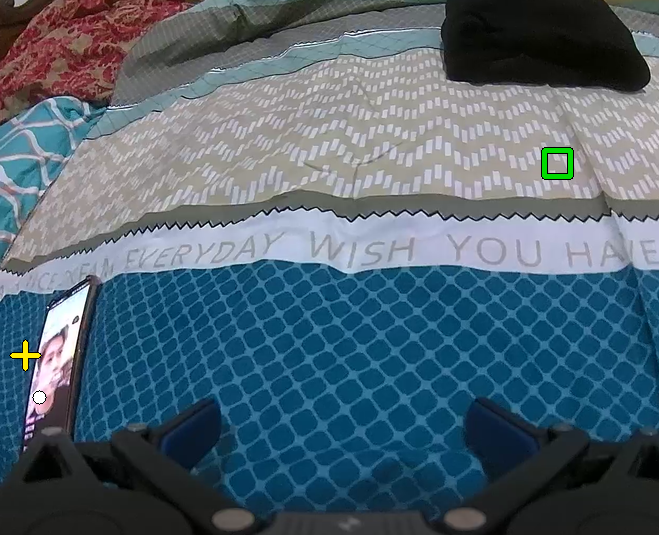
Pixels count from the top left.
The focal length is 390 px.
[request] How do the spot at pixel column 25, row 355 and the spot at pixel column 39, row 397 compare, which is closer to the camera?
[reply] the spot at pixel column 39, row 397
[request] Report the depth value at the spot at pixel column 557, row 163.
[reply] 0.232 m
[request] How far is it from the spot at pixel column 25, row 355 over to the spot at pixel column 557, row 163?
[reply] 0.462 m
